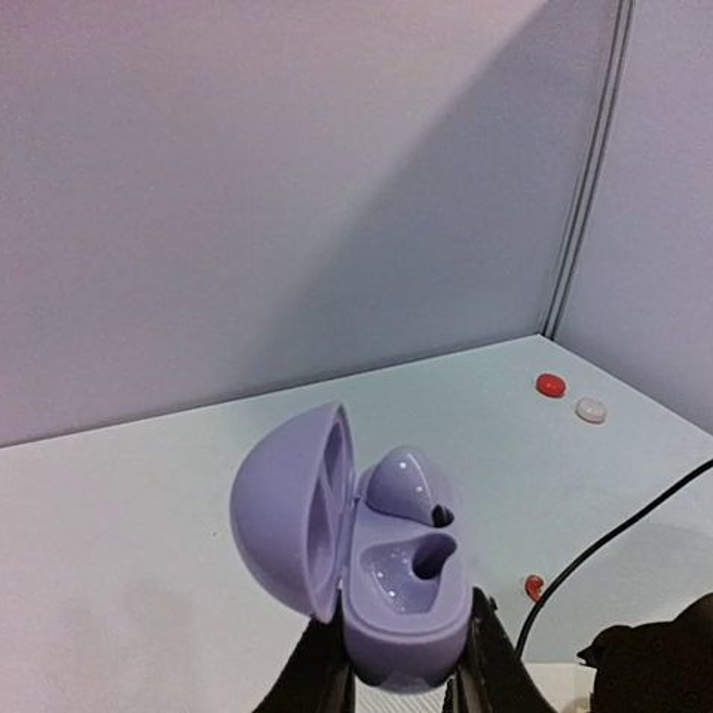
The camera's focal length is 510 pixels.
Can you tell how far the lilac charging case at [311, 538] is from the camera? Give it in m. approx. 0.070 m
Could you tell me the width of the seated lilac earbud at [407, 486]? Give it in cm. approx. 1.5 cm
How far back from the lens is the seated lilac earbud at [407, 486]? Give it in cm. approx. 8.9 cm
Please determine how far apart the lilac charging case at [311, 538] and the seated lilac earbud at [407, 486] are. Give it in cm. approx. 2.4 cm
